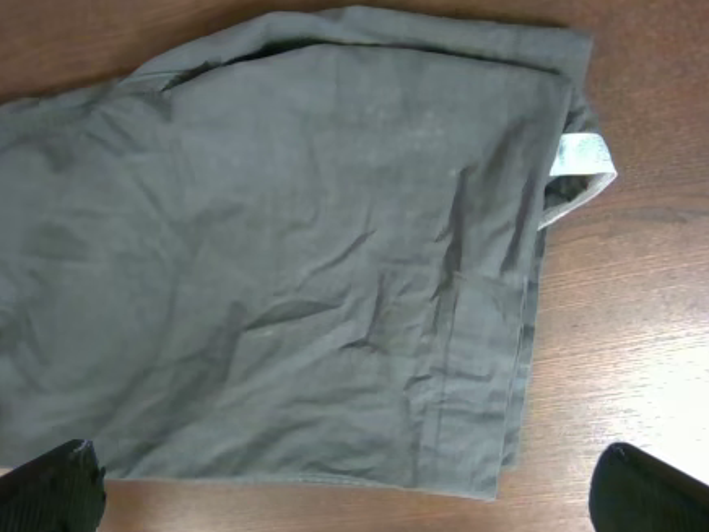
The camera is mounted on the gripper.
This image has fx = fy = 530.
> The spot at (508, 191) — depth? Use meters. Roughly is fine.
Around 0.34 meters.
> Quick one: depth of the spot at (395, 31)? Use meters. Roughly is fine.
Looks like 0.34 meters.
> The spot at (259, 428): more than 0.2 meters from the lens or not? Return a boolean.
true
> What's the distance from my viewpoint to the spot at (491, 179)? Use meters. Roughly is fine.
Looks like 0.34 meters.
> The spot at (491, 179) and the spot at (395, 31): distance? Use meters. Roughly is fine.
~0.11 meters
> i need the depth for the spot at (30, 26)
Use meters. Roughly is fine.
0.37 meters.
